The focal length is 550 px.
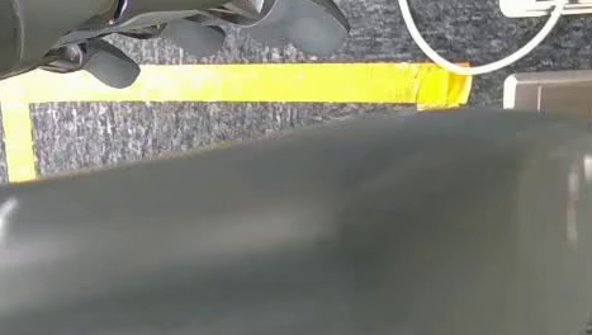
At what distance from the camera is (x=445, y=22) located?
2.149 ft

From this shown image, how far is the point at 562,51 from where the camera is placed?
2.124 ft

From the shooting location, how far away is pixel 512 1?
64.4 cm

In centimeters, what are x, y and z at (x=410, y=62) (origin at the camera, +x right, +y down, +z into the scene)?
(12.8, -12.1, 66.8)

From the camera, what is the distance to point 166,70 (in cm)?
69.5

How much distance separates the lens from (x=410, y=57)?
2.188 feet

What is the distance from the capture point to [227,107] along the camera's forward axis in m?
0.697

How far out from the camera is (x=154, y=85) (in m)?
0.700

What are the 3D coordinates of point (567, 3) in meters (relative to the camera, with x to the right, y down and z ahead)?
(0.283, -0.174, 0.637)

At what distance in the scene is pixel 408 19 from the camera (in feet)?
2.156

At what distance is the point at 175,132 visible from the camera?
71.1cm

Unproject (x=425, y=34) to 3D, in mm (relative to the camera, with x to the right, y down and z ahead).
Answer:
(143, -151, 660)
